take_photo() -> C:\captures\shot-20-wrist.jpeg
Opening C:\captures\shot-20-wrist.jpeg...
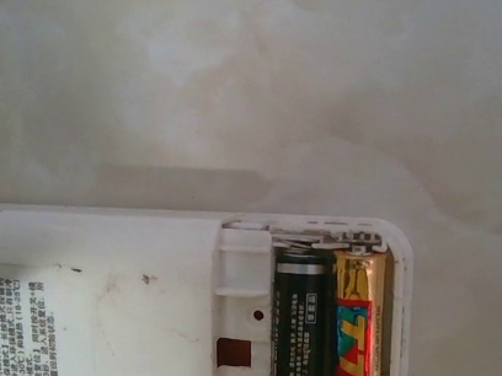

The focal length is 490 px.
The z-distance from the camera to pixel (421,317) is 9.3 cm.
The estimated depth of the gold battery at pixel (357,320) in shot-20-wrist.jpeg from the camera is 8.5 cm.
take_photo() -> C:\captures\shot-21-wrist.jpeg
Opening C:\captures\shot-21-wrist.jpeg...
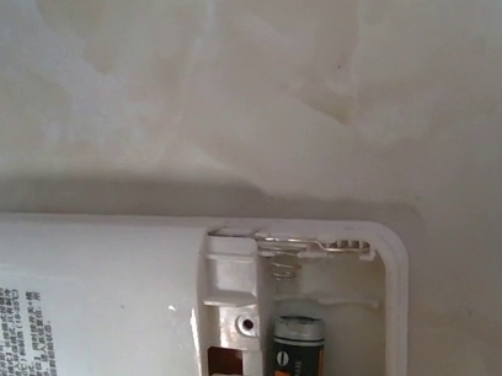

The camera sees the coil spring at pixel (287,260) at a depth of 9.7 cm.
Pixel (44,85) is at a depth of 12.2 cm.
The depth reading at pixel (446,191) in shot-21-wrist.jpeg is 8.4 cm.
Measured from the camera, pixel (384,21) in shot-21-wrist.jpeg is 8.6 cm away.
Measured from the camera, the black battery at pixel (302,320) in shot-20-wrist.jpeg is 8.7 cm away.
